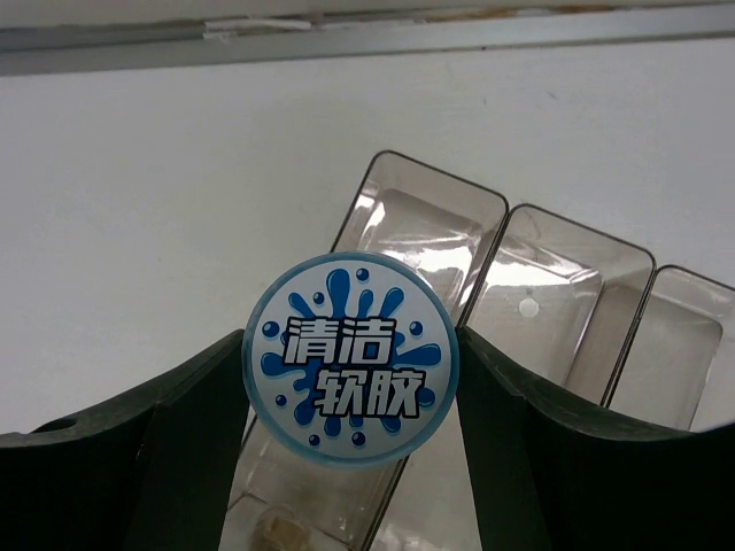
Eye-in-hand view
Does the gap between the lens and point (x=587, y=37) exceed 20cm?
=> yes
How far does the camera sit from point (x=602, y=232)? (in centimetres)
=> 29.3cm
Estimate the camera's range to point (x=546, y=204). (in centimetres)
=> 29.9cm
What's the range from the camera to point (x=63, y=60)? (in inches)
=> 13.5in
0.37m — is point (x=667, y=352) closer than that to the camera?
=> yes
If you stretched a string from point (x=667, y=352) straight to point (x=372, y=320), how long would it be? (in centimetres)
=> 23.8cm
